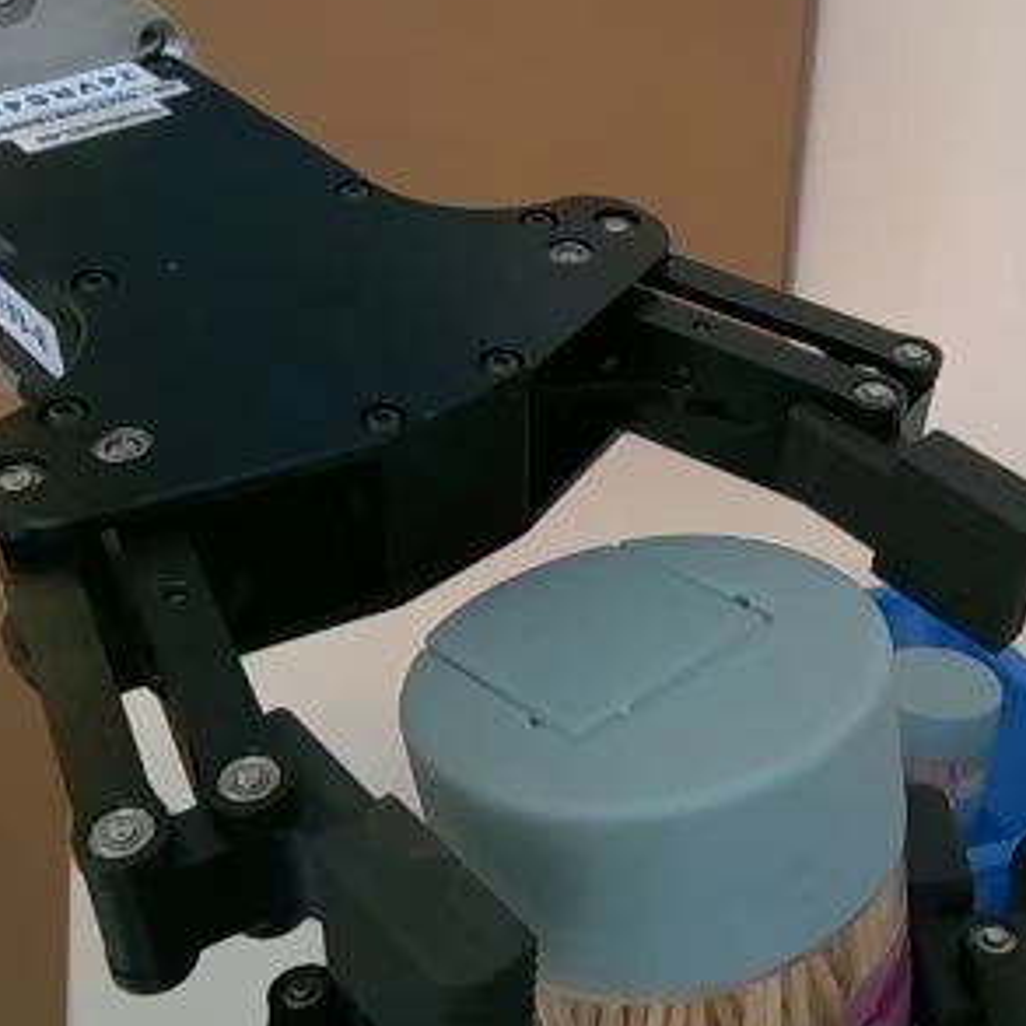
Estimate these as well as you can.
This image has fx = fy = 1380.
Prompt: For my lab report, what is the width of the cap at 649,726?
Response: The cap at 649,726: about 4.5 cm.

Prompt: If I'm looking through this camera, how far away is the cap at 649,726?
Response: 12.3 cm from the camera.

